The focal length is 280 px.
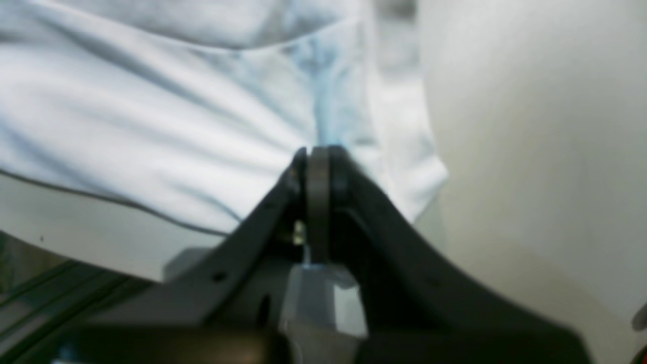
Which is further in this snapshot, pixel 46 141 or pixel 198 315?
pixel 46 141

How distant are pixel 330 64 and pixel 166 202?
10.6cm

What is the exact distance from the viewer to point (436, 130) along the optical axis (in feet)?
0.41

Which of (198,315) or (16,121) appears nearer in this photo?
(198,315)

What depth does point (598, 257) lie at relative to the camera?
0.433 ft

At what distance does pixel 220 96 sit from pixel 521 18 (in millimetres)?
136

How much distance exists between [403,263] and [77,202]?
0.17 m

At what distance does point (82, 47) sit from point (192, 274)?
13.7 cm

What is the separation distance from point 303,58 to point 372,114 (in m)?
0.04

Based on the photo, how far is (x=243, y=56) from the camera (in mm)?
126

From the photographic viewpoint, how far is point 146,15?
0.12 meters

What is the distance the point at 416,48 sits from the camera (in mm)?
120

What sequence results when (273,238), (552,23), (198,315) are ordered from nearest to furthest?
(198,315) → (273,238) → (552,23)

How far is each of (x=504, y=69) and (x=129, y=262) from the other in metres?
0.21

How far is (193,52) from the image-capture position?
12.8cm

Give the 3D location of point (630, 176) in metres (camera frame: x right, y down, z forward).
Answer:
(0.139, -0.003, 0.123)

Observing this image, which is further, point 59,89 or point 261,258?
point 59,89

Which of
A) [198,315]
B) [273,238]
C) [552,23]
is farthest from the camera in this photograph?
[552,23]

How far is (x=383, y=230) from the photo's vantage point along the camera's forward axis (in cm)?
7.4

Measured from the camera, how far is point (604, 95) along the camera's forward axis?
118 millimetres

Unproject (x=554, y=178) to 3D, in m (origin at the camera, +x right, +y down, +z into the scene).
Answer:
(0.106, -0.002, 0.126)

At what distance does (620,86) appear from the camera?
0.12 meters

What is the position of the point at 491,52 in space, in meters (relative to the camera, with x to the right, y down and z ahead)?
(0.072, -0.056, 0.118)
